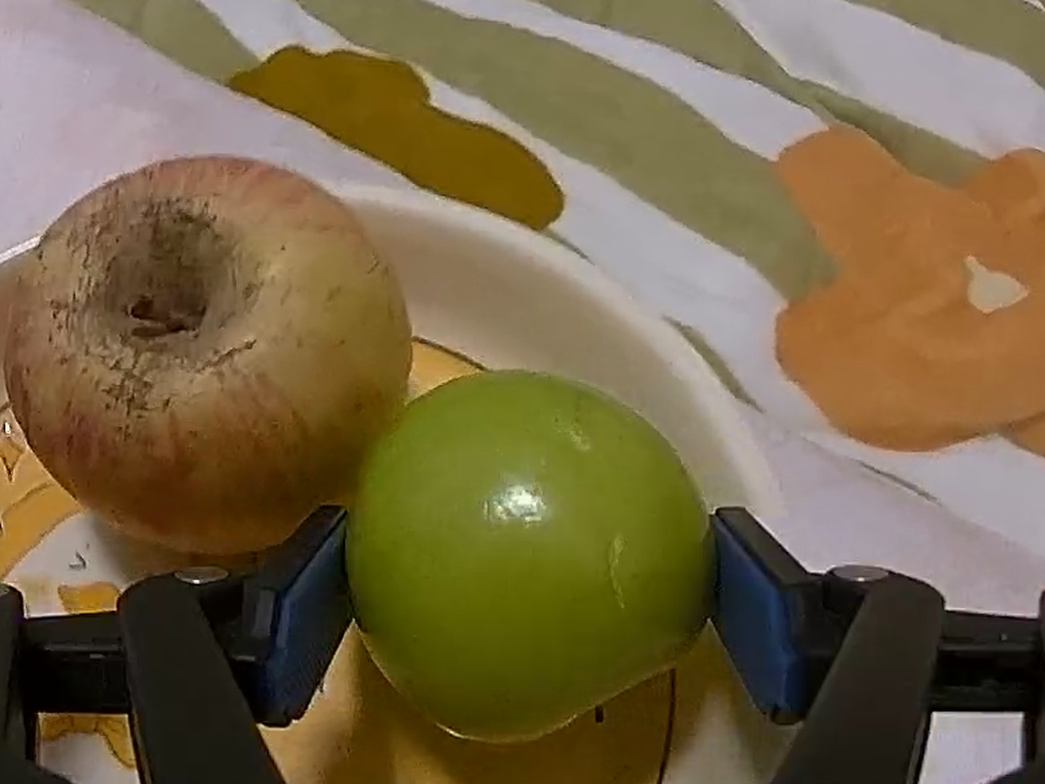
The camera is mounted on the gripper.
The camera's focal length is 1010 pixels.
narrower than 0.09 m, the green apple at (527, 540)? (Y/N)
Y

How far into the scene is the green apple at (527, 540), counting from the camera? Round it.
0.12 m

